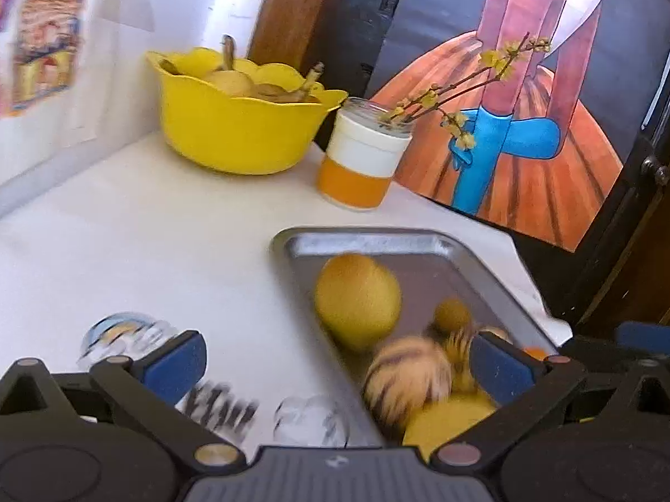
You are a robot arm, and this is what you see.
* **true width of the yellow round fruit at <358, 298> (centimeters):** 6
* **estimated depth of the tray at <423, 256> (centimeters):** 39
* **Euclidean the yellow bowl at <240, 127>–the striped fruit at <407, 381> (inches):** 10
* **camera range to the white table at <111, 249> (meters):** 0.26
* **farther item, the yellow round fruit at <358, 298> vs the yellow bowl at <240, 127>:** yellow bowl
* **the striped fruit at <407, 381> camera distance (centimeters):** 20
